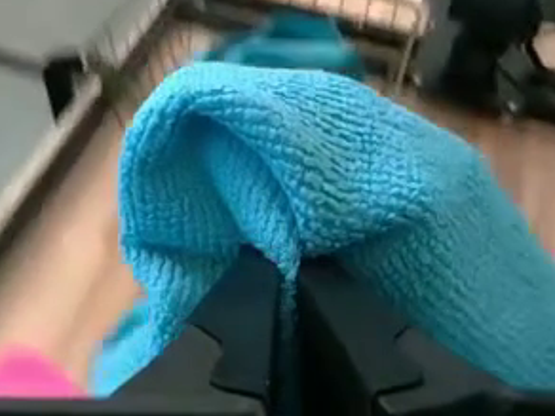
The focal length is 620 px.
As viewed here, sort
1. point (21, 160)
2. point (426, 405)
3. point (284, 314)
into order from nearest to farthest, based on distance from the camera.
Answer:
1. point (426, 405)
2. point (284, 314)
3. point (21, 160)

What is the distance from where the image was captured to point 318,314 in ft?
0.262

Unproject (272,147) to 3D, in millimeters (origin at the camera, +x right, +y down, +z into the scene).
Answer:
(-1, -10, 100)

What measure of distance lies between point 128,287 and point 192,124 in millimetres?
474

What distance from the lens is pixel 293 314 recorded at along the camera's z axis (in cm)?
9.2

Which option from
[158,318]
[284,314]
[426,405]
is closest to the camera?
[426,405]

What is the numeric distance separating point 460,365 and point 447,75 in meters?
0.681

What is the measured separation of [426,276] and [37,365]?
0.478 m

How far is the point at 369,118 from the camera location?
0.115 meters

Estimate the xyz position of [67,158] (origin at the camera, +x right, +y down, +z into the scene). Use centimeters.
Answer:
(-22.0, -5.2, 62.8)

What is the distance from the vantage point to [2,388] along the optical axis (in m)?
0.494

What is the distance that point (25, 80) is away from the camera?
1864 mm

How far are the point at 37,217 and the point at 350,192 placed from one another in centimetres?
54.9

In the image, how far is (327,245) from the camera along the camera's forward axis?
0.328 feet

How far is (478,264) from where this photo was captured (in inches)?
4.50

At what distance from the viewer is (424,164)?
0.113 metres

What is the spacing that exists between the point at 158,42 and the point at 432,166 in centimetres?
67.8

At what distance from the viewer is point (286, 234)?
0.101 meters

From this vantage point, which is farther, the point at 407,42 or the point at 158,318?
the point at 407,42

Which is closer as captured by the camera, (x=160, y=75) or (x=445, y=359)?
(x=445, y=359)

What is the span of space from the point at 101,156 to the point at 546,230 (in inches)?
18.01

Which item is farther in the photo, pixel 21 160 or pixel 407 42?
pixel 21 160

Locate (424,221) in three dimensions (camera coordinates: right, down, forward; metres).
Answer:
(0.025, 0.002, 0.106)
